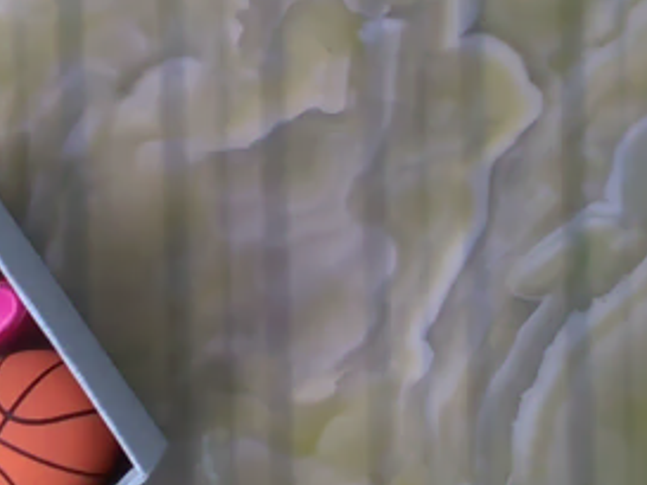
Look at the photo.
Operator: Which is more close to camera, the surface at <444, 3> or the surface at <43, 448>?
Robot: The surface at <43, 448>, I think.
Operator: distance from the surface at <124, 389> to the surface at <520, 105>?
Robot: The distance is about 19.1 centimetres.
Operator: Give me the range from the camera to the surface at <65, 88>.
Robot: About 42.0 centimetres.
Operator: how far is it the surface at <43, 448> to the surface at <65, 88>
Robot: approx 14.5 centimetres
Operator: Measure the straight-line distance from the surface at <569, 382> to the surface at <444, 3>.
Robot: Around 15.9 centimetres.
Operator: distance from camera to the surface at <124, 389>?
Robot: Somewhere near 40.6 centimetres.
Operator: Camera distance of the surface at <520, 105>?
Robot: Roughly 43.0 centimetres from the viewpoint.
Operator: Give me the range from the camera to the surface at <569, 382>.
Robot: About 43.0 centimetres from the camera.
